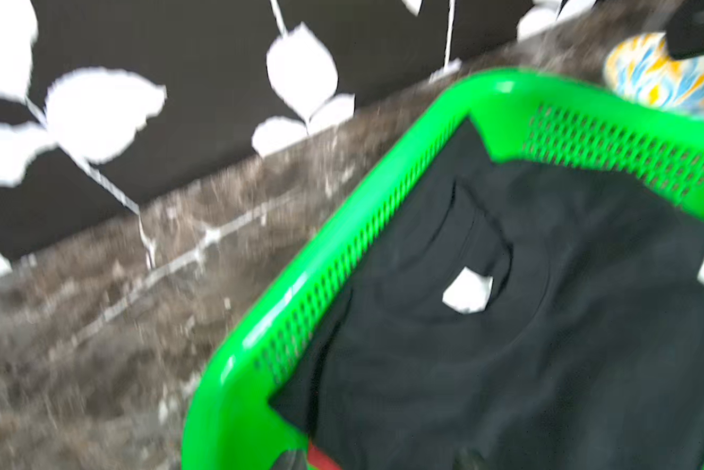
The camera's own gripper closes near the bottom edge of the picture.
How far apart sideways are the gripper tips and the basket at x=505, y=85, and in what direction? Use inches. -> Right: 4.0in
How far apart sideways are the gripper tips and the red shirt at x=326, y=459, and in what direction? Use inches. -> Left: 1.4in
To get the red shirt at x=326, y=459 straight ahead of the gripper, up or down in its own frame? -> Down
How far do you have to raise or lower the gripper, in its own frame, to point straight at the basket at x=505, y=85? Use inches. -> Up: 3.1in
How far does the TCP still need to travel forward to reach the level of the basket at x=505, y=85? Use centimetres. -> About 25.2cm
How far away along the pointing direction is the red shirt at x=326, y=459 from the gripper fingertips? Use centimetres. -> About 9.6cm
